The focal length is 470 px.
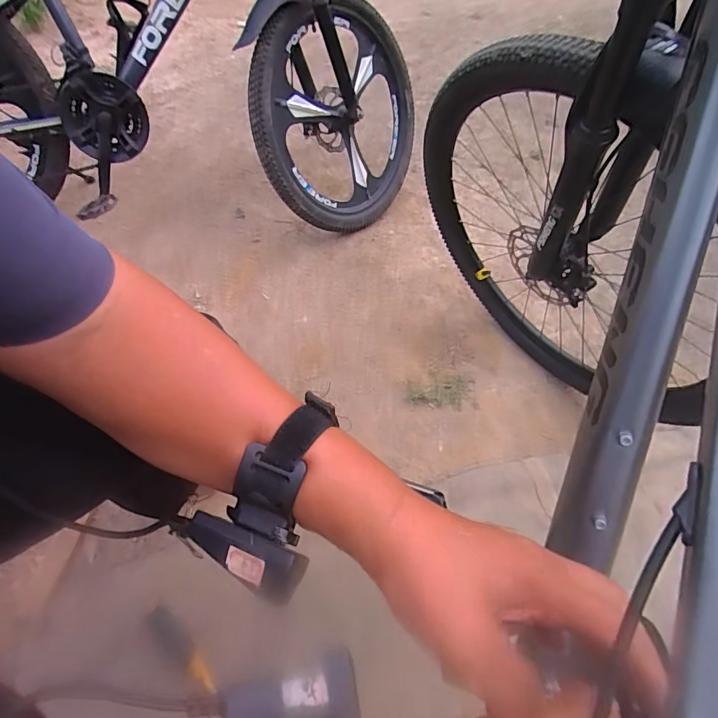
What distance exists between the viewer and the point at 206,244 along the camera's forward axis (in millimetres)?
1216

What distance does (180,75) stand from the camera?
1770 mm

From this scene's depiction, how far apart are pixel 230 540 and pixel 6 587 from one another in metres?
0.637

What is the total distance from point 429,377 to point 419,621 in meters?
0.770

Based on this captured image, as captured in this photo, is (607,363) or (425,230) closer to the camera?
(607,363)

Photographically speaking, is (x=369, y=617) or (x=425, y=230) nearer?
(x=369, y=617)

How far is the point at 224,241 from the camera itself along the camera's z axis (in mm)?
1208

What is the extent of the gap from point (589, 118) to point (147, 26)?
0.912 metres

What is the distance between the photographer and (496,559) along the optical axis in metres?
0.246

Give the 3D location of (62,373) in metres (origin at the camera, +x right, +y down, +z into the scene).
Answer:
(-0.170, 0.008, 0.260)

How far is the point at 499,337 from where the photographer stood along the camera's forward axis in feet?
3.509

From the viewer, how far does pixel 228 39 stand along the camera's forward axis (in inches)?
80.89

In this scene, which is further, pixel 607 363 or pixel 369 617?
pixel 369 617

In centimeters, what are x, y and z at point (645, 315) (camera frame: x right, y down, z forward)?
(19.5, -3.1, 33.5)

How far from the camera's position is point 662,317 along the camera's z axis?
0.331 meters

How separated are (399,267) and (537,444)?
1.722ft

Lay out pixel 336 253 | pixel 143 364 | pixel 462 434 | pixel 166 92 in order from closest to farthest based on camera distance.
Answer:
pixel 143 364
pixel 462 434
pixel 336 253
pixel 166 92

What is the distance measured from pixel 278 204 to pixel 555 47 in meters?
0.881

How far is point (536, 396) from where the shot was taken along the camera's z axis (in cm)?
99.0

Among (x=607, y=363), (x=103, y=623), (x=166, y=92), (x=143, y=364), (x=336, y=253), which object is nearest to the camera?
(x=143, y=364)

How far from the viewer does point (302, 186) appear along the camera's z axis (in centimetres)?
110.2

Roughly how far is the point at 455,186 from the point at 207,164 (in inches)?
31.86

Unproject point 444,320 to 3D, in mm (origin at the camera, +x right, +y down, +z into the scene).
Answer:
(194, -91, 1088)
